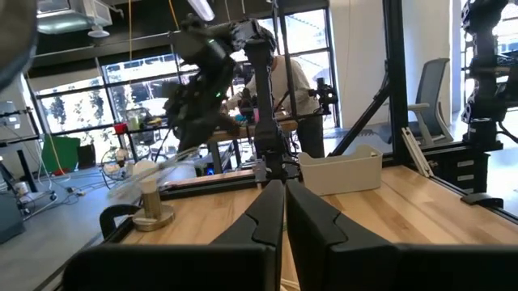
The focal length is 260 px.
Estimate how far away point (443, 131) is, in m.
2.098
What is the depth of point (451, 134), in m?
2.117
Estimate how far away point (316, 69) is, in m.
3.975
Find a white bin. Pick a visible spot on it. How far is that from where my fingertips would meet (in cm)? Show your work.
Where the fingertips would meet: pixel (285, 194), depth ≈ 11.0 cm
White bin: pixel (342, 174), depth ≈ 61.7 cm
Forward = object depth − fingertip depth = 61.7 − 11.0 = 50.7 cm
Right of the fingertips ≈ 18.3 cm
Down from the fingertips ≈ 4.2 cm
Distance = √(forward² + right² + down²) = √(50.7² + 18.3² + 4.2²) = 54.1 cm
